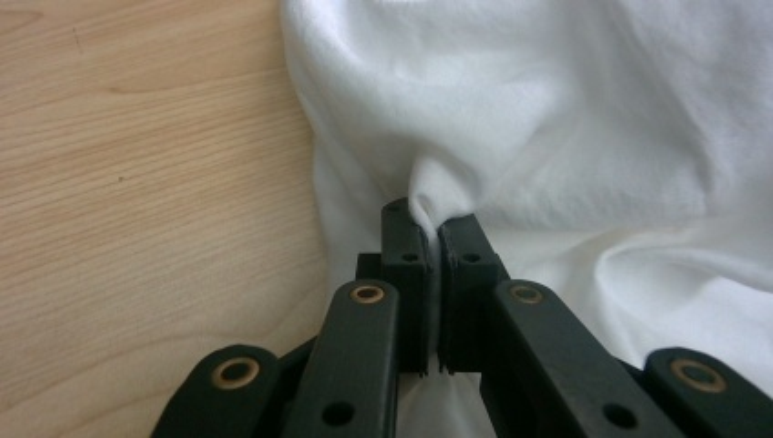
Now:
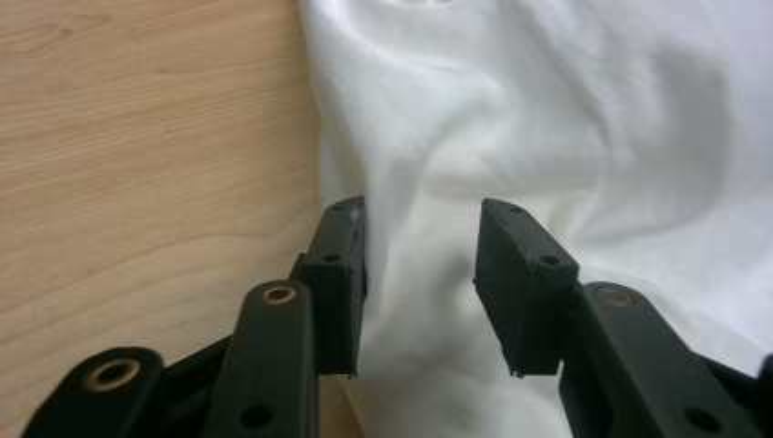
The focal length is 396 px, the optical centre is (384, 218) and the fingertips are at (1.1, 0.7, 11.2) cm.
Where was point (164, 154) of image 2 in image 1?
[117, 213]
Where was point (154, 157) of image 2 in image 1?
[101, 220]
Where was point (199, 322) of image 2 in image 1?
out of view
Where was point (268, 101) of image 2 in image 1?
[256, 130]
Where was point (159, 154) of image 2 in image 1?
[109, 214]
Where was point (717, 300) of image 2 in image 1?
out of view
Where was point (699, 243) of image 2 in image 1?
out of view
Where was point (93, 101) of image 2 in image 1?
[18, 136]
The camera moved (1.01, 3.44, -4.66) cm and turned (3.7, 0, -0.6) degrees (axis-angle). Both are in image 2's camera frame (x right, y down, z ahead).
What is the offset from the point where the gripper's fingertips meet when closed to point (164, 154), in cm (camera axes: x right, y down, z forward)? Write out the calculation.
Match in image 1: (117, 213)
Lens distortion: small
Corrected for the turn = (117, 213) rotated by (-3.7, 0, 0.6) degrees = (117, 236)
Shift in y = 236 − 154 = 82 px
Pixels from centre = 236 − 218 = 18 px
Depth = (focal length × move down − pixels from centre × move ahead) ÷ shift = (396 × 3.44 − 18 × (-4.66)) ÷ 82 = (1362.24 − (-83.88)) ÷ 82 = 1446.12 ÷ 82 = 17.6 cm
Right of the camera = (x − centre x) × depth ÷ focal length = (164 − 384) × 17.6 ÷ 396 = -9.8 cm
Down from the camera = (y − centre y) × depth ÷ focal length = (154 − 218) × 17.6 ÷ 396 = -2.8 cm
From the fingertips = (right, down, depth) − fingertips = (-9.8, -2.8, 17.6) − (1.1, 0.7, 11.2) = (-10.9, -3.5, 6.4) cm
Between the fingers? no
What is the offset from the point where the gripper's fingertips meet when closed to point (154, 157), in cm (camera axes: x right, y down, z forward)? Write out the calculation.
Match in image 1: (101, 220)
Lens distortion: small
Corrected for the turn = (101, 220) rotated by (-3.7, 0, 0.6) degrees = (100, 243)
Shift in y = 243 − 157 = 86 px
Pixels from centre = 243 − 218 = 25 px
Depth = (focal length × move down − pixels from centre × move ahead) ÷ shift = (396 × 3.44 − 25 × (-4.66)) ÷ 86 = (1362.24 − (-116.5)) ÷ 86 = 1478.74 ÷ 86 = 17.2 cm
Right of the camera = (x − centre x) × depth ÷ focal length = (154 − 384) × 17.2 ÷ 396 = -10.0 cm
Down from the camera = (y − centre y) × depth ÷ focal length = (157 − 218) × 17.2 ÷ 396 = -2.6 cm
From the fingertips = (right, down, depth) − fingertips = (-10.0, -2.6, 17.2) − (1.1, 0.7, 11.2) = (-11.1, -3.3, 6.0) cm
Between the fingers? no
